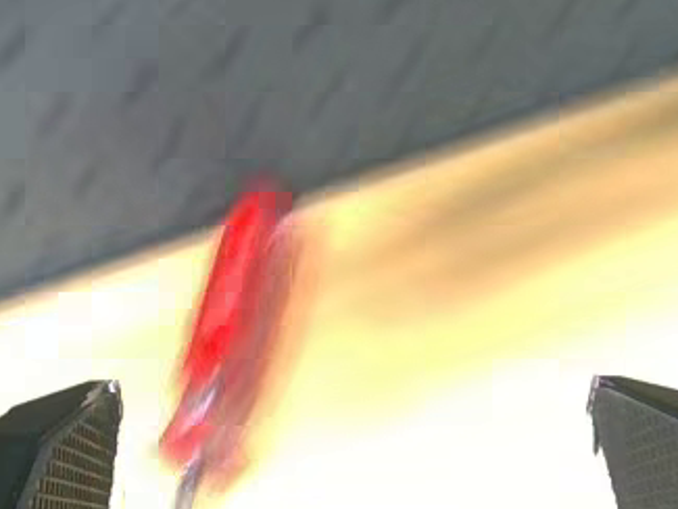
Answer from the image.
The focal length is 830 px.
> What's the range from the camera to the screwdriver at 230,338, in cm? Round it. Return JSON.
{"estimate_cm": 22}
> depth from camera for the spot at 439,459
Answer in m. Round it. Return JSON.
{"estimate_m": 0.21}
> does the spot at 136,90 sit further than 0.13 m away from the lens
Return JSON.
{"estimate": true}
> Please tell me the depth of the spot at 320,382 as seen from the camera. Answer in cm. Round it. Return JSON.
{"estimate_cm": 23}
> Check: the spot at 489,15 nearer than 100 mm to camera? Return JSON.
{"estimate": false}
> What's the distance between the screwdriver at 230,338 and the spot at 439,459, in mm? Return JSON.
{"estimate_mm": 64}
